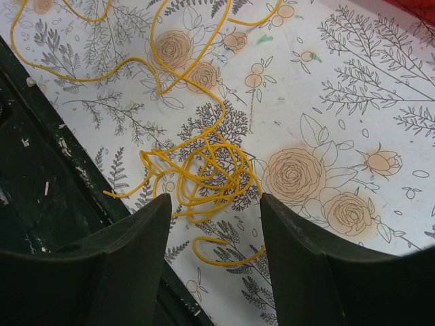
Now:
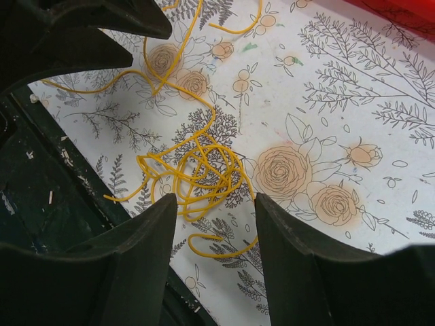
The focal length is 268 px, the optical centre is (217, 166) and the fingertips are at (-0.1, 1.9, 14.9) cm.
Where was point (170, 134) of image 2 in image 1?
[175, 128]
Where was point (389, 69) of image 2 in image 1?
[415, 71]
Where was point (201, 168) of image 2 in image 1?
[208, 166]
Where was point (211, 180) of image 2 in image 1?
[217, 180]
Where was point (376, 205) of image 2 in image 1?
[392, 216]
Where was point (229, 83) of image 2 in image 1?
[241, 77]
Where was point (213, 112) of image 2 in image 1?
[222, 107]
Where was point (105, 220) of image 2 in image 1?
[103, 215]
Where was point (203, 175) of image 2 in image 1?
[210, 174]
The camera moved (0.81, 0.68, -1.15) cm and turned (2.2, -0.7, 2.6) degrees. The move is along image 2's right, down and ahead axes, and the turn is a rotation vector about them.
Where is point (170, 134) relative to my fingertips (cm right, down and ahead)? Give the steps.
Same point in image 1: (175, 128)
Lens distortion: small
Without the rotation = (175, 128) rotated by (-2.2, 0.7, -2.6) degrees = (177, 140)
Shift in x = 177 - 170 = 7 px, too small to triangulate
Depth by eye ≈ 22.4 cm
Right of the camera = (x - centre x) * depth / focal length = (170 - 217) * 22.4 / 268 = -3.9 cm
Down from the camera = (y - centre y) * depth / focal length = (134 - 166) * 22.4 / 268 = -2.7 cm
Offset = (right, down, depth) - fingertips = (-3.9, -2.7, 22.4) - (-0.1, 1.9, 14.9) = (-3.8, -4.6, 7.5) cm
If I closed now, would that point be between the fingertips? no
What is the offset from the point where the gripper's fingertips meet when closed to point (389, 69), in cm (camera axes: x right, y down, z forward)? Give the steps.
Same point in image 1: (415, 71)
Lens distortion: small
Without the rotation = (415, 71) rotated by (-2.2, 0.7, -2.6) degrees = (413, 73)
Shift in x = 413 - 389 = 24 px
Pixels from centre = 413 - 217 = 196 px
Depth = (focal length * move right - pixels from centre * move ahead) / shift = (268 * 0.81 - 196 * (-1.15)) / 24 = (217.08 - (-225.4)) / 24 = 442.48 / 24 = 18.4 cm
Right of the camera ≈ 12.0 cm
Down from the camera ≈ -6.7 cm
Offset = (right, down, depth) - fingertips = (12.0, -6.7, 18.4) - (-0.1, 1.9, 14.9) = (12.1, -8.6, 3.5) cm
If I closed now, would that point be between the fingertips? no
